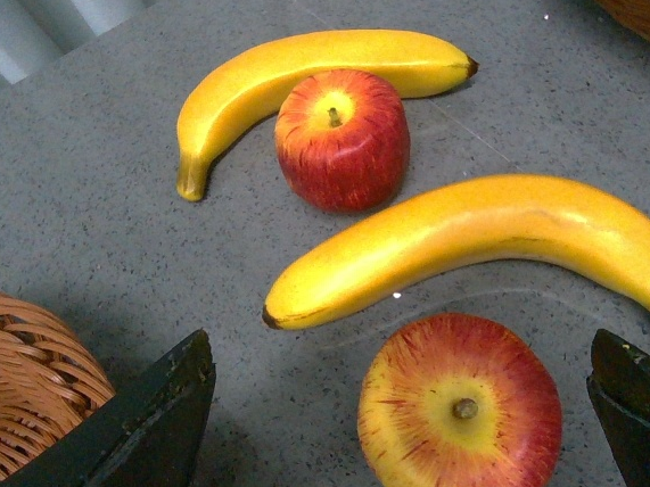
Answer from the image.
[request] what correction lines the end effector up with the wicker basket @ (47, 382)? horizontal and vertical
[reply] Approximately 11.9 centimetres left and 5.6 centimetres down.
[request] what correction lines the end effector up with the apple @ (459, 422)? horizontal and vertical
[reply] Approximately 2.4 centimetres right and 4.7 centimetres down.
[request] Tell me if the banana @ (562, 222) is further right than the fingers.
[reply] Yes
[request] What distance along the pointing axis separates the jaws from the apple @ (459, 422)?
[reply] Roughly 1.4 centimetres ahead of the tips.
[request] Forward gap along the gripper's pointing direction between gripper tips and the banana @ (562, 222)?
[reply] The banana @ (562, 222): 9.8 centimetres.
[request] Tool tip moves 7 centimetres along its heading. Still short of the wicker basket @ (47, 382) afterwards?
[reply] No
